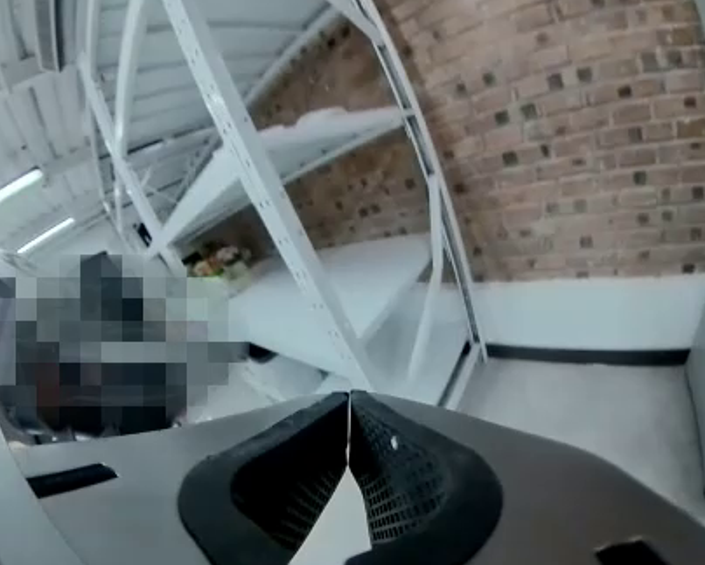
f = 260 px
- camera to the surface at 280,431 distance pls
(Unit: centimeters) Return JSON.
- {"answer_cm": 7}
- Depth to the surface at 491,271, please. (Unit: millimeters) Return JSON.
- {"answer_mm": 934}
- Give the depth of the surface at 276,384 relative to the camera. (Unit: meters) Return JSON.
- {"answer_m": 0.95}
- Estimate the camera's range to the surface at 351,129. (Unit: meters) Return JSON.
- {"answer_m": 0.50}
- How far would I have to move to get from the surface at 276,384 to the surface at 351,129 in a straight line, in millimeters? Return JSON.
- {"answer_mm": 893}
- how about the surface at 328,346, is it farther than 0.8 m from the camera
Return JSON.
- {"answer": false}
